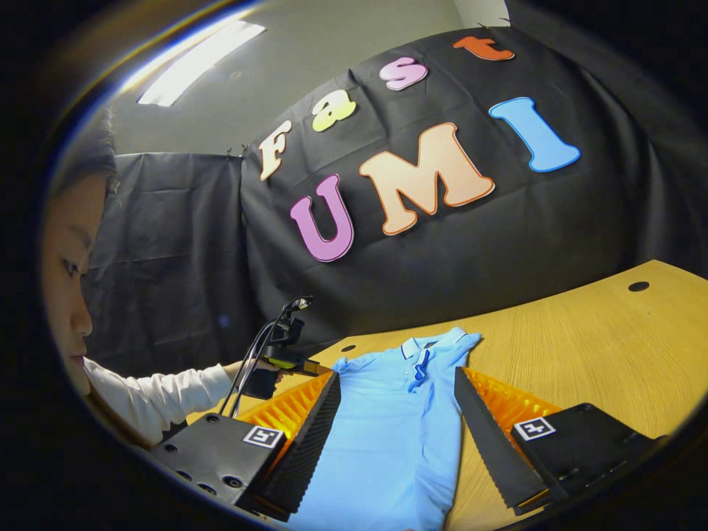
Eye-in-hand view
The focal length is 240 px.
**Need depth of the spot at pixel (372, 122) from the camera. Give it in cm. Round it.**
roughly 71 centimetres

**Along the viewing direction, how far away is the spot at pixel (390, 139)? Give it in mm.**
roughly 680 millimetres

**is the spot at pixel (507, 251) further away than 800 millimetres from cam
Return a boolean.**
false

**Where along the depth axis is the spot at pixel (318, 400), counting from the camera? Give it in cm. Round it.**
roughly 10 centimetres

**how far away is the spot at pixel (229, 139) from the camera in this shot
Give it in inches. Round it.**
roughly 43 inches

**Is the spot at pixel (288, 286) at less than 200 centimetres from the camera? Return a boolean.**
true

